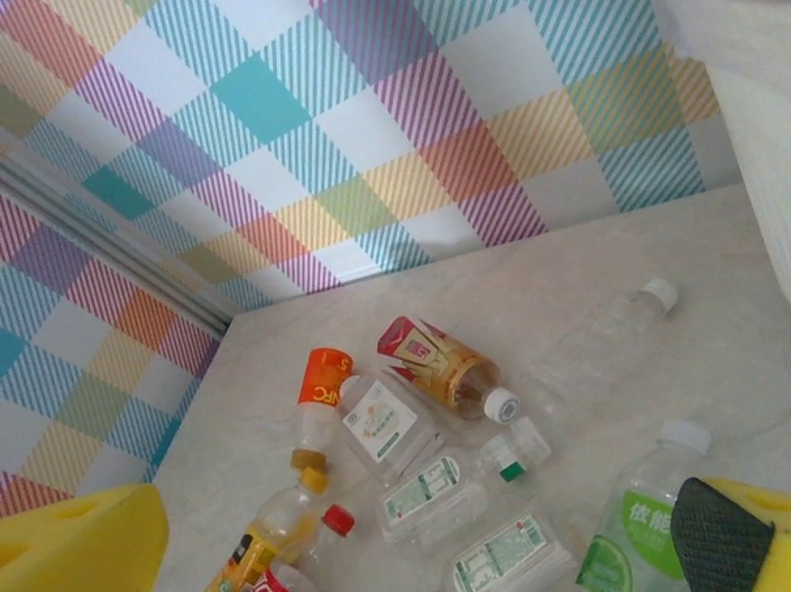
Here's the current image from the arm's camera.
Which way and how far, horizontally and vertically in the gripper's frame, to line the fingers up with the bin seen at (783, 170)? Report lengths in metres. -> It's 0.181m to the right and 0.026m up.
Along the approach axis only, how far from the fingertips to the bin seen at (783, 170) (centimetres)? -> It's 18.9cm.
